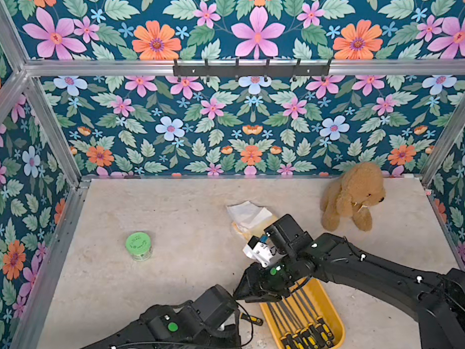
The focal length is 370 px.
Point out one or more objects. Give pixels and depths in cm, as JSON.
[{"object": "file tool five", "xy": [299, 336], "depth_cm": 87.7}, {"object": "file tool four", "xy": [307, 335], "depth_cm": 87.1}, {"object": "file tool seven", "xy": [287, 337], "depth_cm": 87.7}, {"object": "file tool six", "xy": [295, 338], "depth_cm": 87.7}, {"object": "yellow plastic storage box", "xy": [331, 319], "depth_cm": 88.5}, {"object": "file tool one", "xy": [324, 330], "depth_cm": 88.7}]
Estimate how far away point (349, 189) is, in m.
0.968
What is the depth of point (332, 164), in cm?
123.0
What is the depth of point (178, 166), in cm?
123.2
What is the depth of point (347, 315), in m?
0.932
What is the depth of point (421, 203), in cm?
118.2
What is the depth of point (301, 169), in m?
1.253
